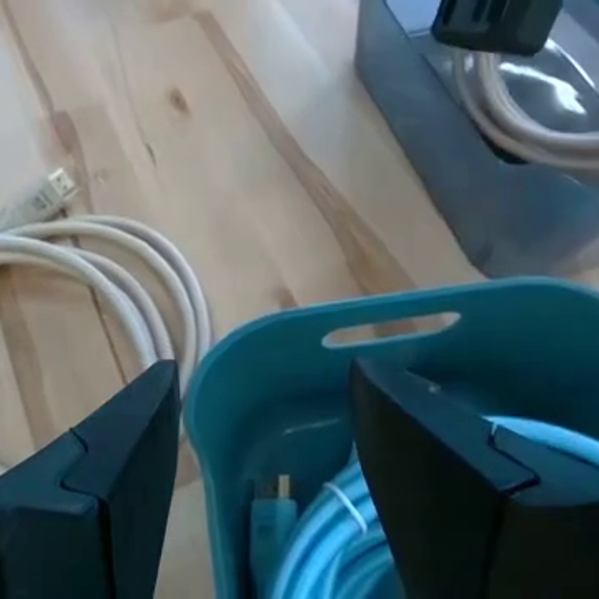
**Which side would I find the blue bin seen at column 445, row 340 on relative to my fingers, left or right?
Options: left | right**
right

**Still short of the blue bin seen at column 445, row 340 after the jaws advance 36 millimeters straight ahead?
Options: No | Yes**
Yes

